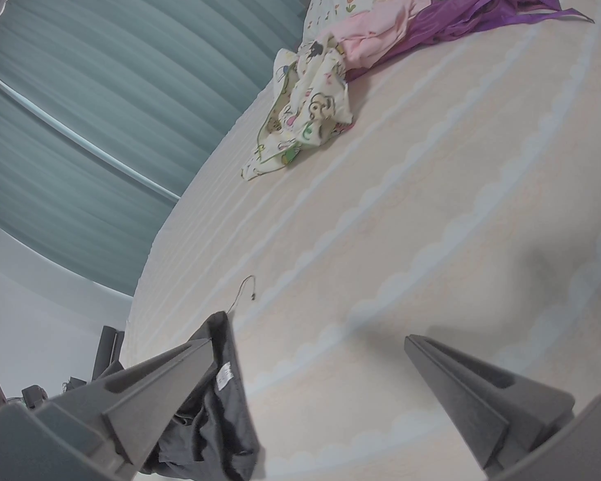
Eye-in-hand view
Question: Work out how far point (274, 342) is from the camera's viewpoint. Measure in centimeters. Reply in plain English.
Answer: Estimated at 18.4cm.

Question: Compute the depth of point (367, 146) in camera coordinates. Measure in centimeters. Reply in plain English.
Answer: The camera is 21.1cm from point (367, 146).

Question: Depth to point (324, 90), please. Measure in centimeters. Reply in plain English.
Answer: It's about 21.7cm away.

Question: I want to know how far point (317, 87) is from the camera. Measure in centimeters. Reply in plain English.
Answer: Around 21.6cm.

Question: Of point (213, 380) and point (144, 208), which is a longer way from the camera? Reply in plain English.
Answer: Farther: point (144, 208)

